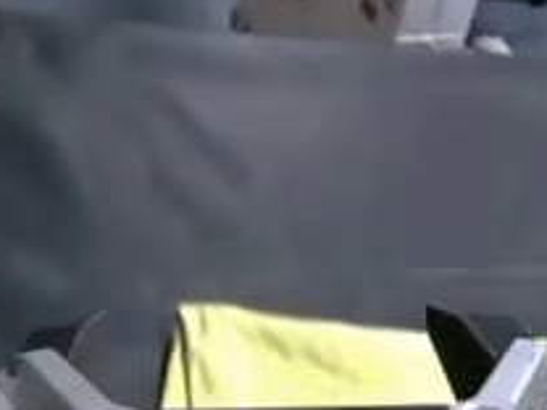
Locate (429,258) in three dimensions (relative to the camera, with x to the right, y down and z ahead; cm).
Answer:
(5.9, 2.0, 33.6)

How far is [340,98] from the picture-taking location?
0.41m

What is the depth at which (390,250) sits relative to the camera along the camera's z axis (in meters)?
0.34

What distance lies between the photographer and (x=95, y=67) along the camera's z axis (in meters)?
0.39

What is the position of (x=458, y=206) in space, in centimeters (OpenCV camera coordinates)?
(7.7, 0.0, 36.4)

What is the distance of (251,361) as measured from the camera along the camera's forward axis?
0.916ft

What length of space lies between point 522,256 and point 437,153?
2.56 inches

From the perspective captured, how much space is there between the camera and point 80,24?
414 mm

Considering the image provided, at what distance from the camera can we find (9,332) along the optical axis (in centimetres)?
27.2

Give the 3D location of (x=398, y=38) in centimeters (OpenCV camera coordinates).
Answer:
(17.0, -23.0, 117.6)

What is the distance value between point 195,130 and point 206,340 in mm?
117

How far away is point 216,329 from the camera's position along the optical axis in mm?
285

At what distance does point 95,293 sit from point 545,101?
0.26 metres

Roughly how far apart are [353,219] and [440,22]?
0.89 m

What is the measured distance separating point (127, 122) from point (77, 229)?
6.9 cm

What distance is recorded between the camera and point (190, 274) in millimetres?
305

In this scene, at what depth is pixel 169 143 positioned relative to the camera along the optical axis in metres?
0.36
